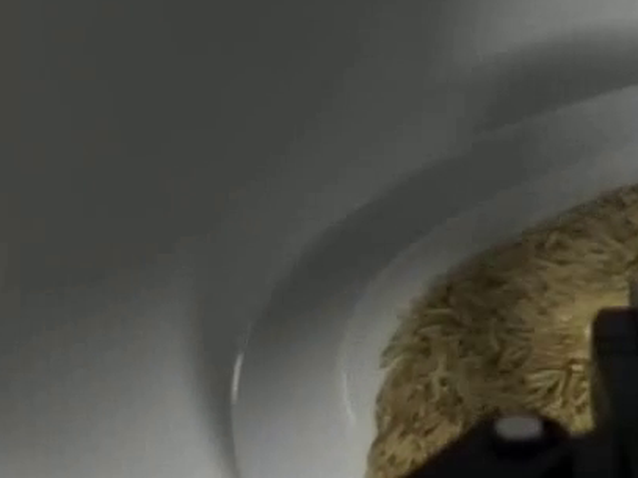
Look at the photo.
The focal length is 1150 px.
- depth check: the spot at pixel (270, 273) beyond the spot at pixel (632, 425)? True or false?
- true
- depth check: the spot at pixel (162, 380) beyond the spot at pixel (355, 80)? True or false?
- true
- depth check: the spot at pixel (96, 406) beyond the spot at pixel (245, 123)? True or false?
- true
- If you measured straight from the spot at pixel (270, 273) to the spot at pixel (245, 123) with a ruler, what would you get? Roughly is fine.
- about 4 cm
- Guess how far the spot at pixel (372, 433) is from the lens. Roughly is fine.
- about 29 cm
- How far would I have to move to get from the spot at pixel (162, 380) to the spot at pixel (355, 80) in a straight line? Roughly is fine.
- about 10 cm
